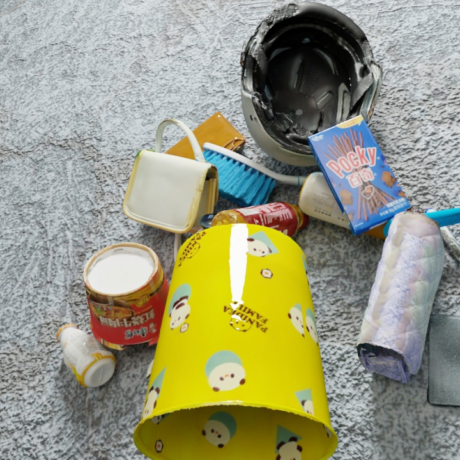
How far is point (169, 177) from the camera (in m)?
0.928
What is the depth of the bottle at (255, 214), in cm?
86.2
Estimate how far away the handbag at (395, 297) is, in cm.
74.3
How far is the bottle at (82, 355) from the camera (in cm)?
88.6
